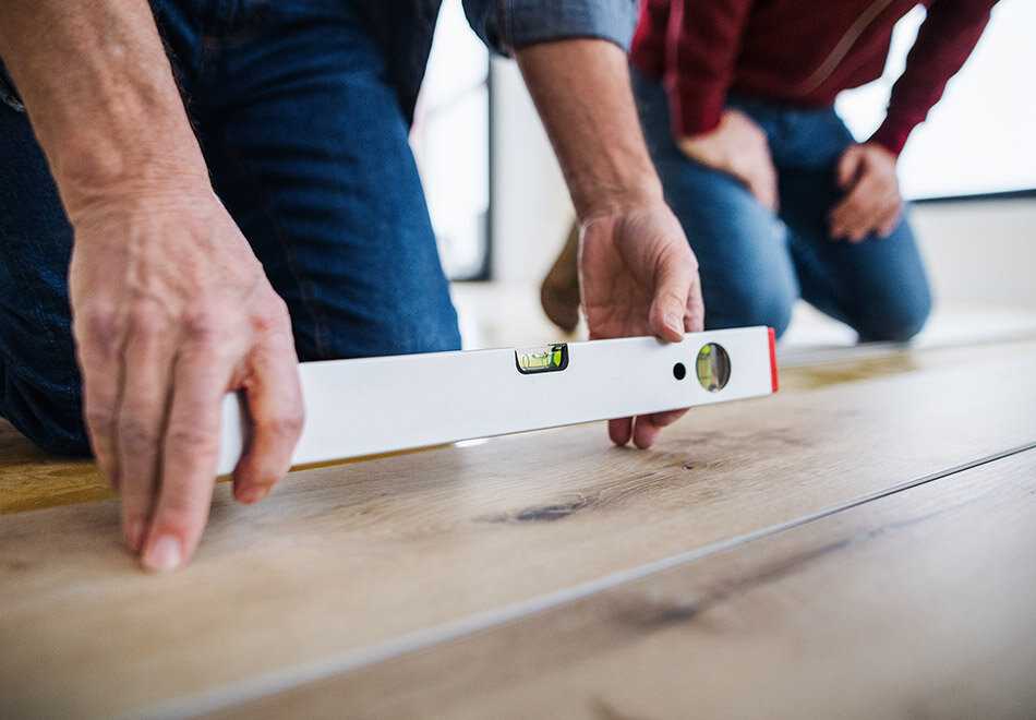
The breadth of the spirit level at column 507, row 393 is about 54 mm.
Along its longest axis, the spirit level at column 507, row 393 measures 360 mm.
